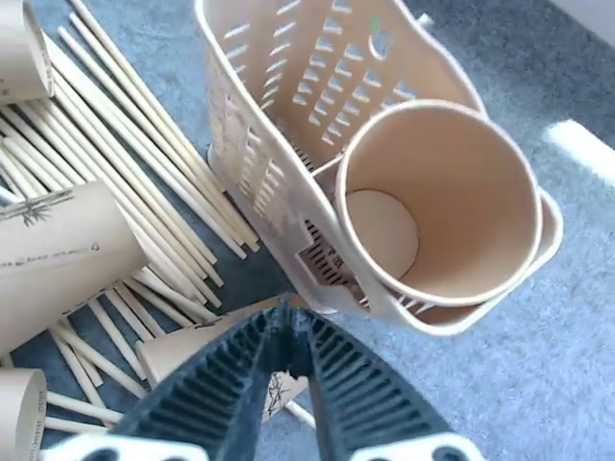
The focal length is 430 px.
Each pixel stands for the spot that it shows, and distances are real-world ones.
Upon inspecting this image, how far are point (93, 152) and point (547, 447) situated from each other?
368 millimetres

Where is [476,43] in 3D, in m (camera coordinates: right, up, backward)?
(0.129, 0.154, -0.358)

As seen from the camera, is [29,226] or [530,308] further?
[530,308]

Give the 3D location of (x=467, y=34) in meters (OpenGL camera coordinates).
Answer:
(0.122, 0.162, -0.358)

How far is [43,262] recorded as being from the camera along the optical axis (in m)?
0.195

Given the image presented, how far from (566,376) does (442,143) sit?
252mm

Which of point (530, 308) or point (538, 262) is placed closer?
point (538, 262)

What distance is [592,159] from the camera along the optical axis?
1.200ft

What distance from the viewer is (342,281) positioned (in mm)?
202

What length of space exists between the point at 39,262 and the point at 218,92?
0.112 metres

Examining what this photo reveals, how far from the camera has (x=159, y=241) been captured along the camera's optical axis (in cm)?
26.9

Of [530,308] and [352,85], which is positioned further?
[530,308]

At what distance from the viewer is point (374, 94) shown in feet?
0.701

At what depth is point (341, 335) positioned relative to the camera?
10.9cm

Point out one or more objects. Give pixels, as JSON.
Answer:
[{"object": "upright cup", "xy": [432, 203]}]

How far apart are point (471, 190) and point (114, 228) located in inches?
6.47

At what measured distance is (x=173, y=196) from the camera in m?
0.280

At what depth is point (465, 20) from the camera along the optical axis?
1.180 ft
